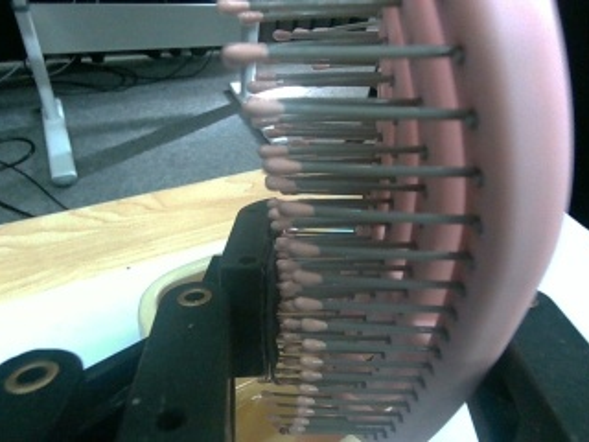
Question: Pixel (129,360): less than 3.4 in from camera?
Answer: Yes.

Question: Pixel (578,282) or pixel (225,135): which one is nearer the camera?
Answer: Pixel (578,282).

Question: please estimate depth for pixel (450,348)
Answer: 2.5 in.

Question: Let me know the depth of pixel (181,212).
Answer: 13.6 in.

Question: Which has the lower depth value, pixel (496,352) or pixel (34,146)?
Answer: Pixel (496,352).

